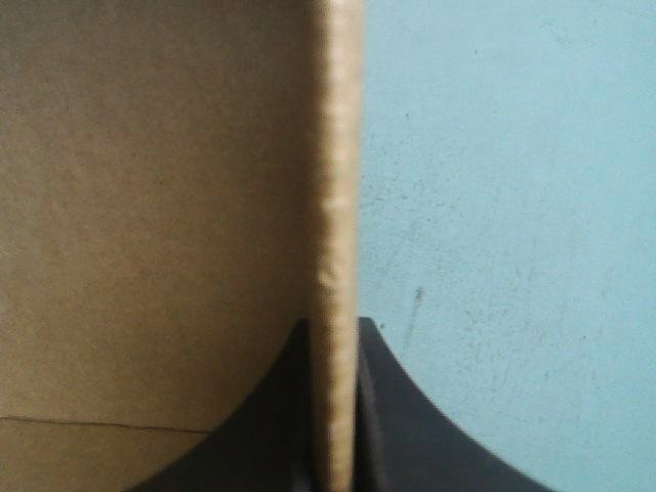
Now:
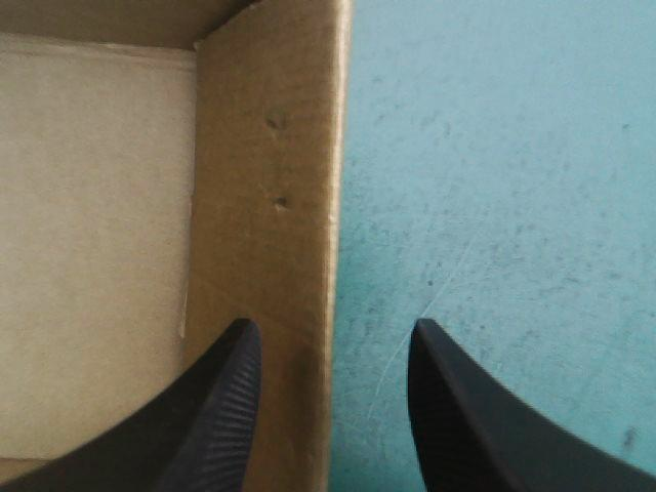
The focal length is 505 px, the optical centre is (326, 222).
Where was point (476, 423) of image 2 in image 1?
on the gripper
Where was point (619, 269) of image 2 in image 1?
[406, 192]
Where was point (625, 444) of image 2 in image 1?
[417, 297]
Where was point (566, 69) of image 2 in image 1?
[371, 87]
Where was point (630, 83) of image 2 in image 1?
[407, 94]
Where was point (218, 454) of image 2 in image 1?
on the gripper
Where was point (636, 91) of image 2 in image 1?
[411, 99]
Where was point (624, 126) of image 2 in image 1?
[405, 116]
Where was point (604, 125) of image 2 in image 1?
[393, 116]
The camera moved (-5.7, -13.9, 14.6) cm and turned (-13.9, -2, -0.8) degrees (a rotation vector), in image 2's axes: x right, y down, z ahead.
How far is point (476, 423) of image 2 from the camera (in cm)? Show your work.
Match in image 1: it moves with the camera, so can't triangulate
Estimated depth ≈ 7.7 cm
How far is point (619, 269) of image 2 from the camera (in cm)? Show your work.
Match in image 1: (406, 192)
Lens distortion: small
Without the rotation = (406, 192) rotated by (13.9, 2, 0.8) degrees = (430, 65)
Shift in y = 65 − 269 = -204 px
Pixels from centre = 65 − 222 = -157 px
Depth = (focal length × move down − pixels from centre × move ahead) / shift = (505 × (-13.9) − (-157) × 14.6) / (-204) = (-7019.5 − (-2292.2)) / (-204) = -4727.3 / (-204) = 23.2 cm
